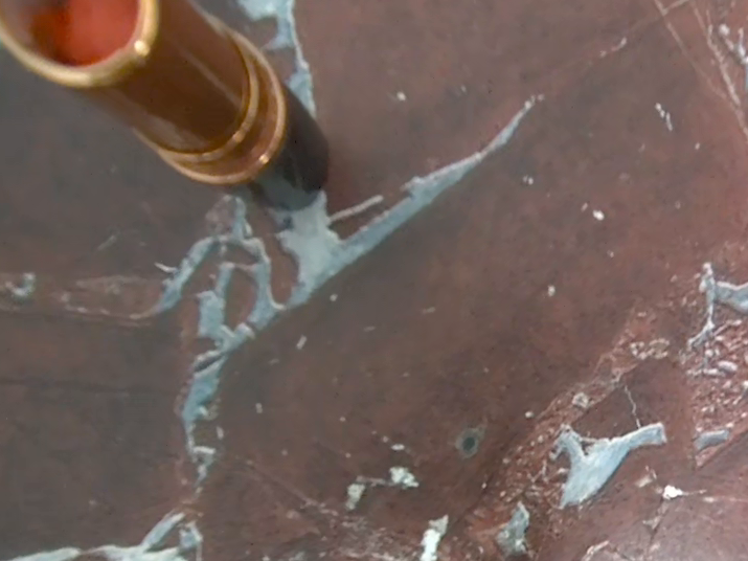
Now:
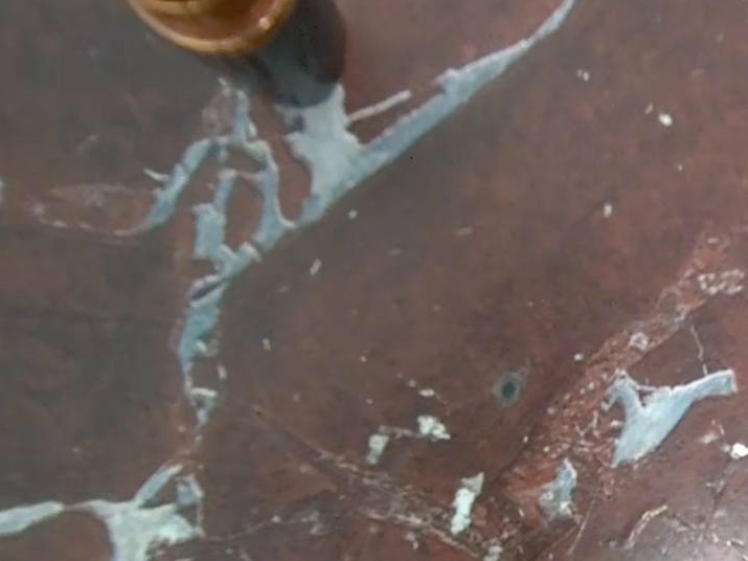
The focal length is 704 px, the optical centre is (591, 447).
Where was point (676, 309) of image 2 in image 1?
[612, 372]
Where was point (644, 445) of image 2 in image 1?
[588, 489]
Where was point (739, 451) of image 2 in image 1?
[670, 492]
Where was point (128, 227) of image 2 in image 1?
[141, 312]
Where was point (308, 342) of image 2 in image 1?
[294, 406]
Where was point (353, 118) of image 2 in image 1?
[333, 218]
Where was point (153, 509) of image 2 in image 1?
[158, 552]
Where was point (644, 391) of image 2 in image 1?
[586, 443]
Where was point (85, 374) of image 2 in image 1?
[101, 436]
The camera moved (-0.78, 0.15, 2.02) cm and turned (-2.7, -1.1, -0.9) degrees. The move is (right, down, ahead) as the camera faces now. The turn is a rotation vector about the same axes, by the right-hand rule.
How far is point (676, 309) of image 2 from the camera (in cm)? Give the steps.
Match in image 1: (612, 372)
Lens distortion: small, but non-square pixels can throw off triangulation
Estimated depth ≈ 12.5 cm
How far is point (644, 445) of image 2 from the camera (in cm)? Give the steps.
Match in image 1: (588, 489)
Lens distortion: small
Corrected for the turn = (588, 489) rotated by (2.7, 1.1, 0.9) degrees = (601, 456)
Disparity in x = 601 - 644 = -43 px
Pixels from centre = 601 - 591 = 10 px
Depth = (focal length × move right - pixels from centre × move ahead) / disparity = (704 × (-0.78) - 10 × 2.02) / (-43) = (-549.12 - 20.2) / (-43) = -569.32 / (-43) = 13.2 cm
